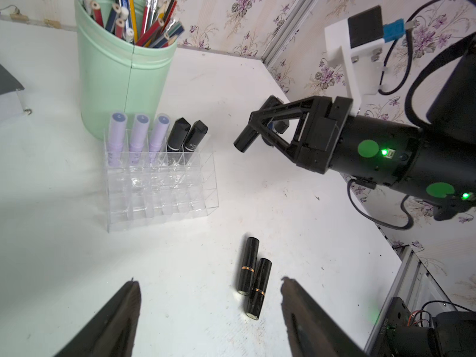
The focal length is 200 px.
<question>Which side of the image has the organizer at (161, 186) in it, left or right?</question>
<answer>left</answer>
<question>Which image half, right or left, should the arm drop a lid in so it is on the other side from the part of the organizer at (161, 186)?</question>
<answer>right</answer>
